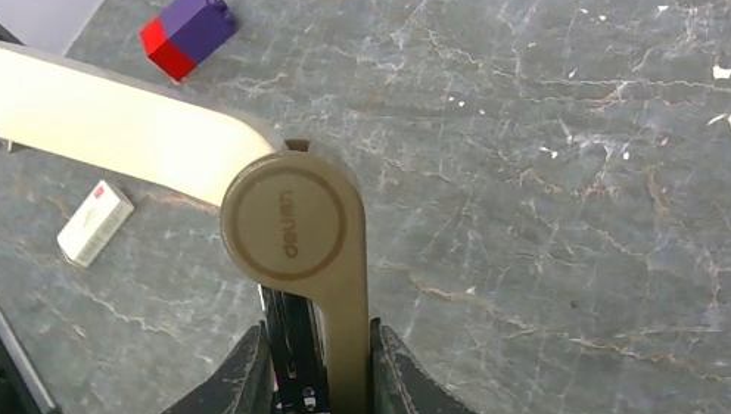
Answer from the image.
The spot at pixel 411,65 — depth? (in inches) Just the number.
14.6

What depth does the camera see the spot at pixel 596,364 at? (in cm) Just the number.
25.6

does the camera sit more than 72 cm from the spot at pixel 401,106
No.

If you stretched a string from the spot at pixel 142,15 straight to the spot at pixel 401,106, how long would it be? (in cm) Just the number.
28.9

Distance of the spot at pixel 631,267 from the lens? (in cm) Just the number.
26.6

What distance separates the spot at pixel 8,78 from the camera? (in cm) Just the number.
11.1

